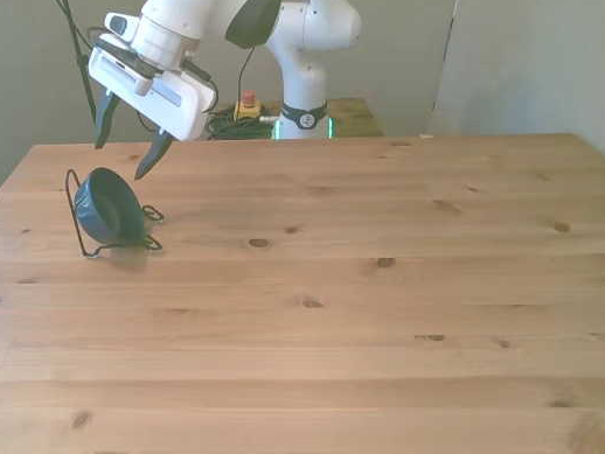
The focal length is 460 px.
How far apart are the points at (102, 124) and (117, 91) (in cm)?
6.2
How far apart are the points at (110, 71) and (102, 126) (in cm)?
8.4
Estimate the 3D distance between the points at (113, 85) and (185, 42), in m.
0.133
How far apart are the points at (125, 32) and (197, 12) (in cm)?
10.4
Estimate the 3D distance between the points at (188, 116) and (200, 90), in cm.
3.7
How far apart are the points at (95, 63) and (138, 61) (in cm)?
9.1
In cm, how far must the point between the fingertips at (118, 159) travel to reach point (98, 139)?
4.3
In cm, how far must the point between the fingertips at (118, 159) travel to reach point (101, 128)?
5.2
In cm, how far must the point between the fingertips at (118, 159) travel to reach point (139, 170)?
5.2
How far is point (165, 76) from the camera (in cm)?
60.5
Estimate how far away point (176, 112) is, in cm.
60.6
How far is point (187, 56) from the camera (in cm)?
60.2
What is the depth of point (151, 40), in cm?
57.7
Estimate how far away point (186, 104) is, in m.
0.597
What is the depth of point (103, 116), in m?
0.678
